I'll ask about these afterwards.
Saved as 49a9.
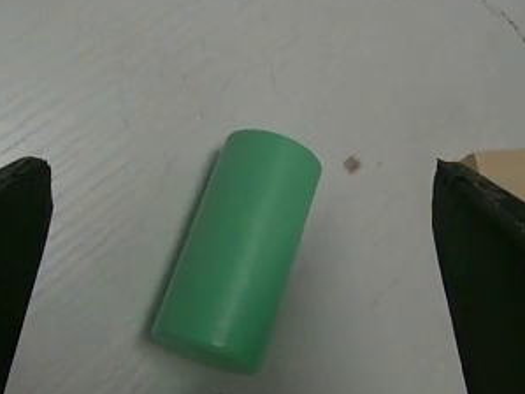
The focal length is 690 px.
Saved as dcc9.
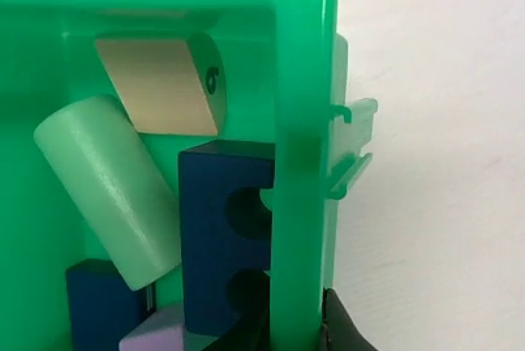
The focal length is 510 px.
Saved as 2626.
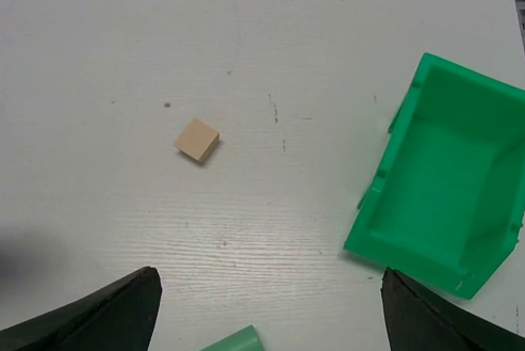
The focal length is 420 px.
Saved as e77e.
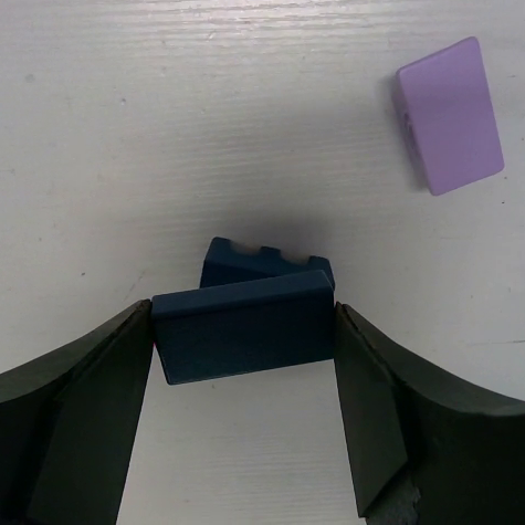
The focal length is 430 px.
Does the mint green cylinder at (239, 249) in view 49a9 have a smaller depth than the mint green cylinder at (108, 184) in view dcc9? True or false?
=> false
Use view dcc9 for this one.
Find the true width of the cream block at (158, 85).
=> 3.4 centimetres
